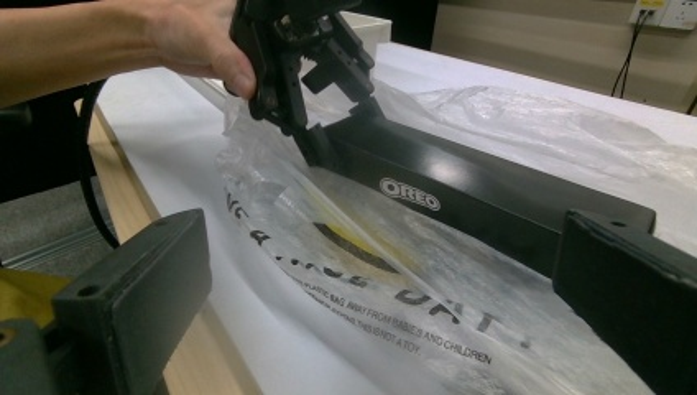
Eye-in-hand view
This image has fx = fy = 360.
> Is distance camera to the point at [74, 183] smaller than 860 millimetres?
no
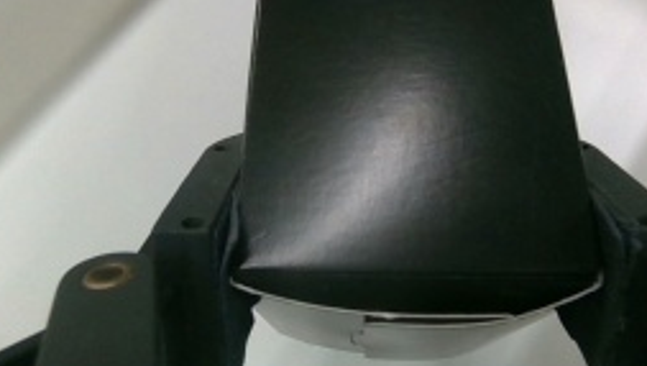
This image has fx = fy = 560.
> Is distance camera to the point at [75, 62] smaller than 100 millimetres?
no
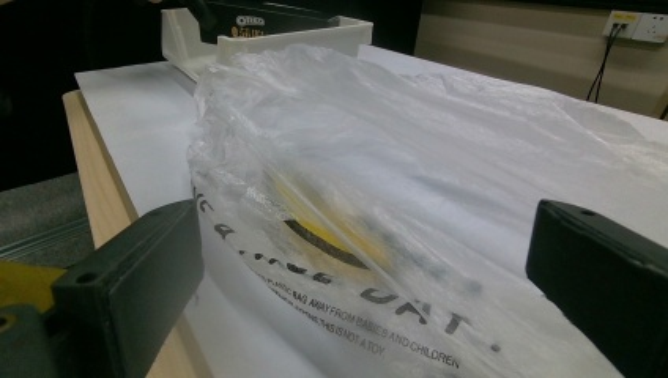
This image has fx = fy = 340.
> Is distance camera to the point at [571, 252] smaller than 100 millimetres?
yes
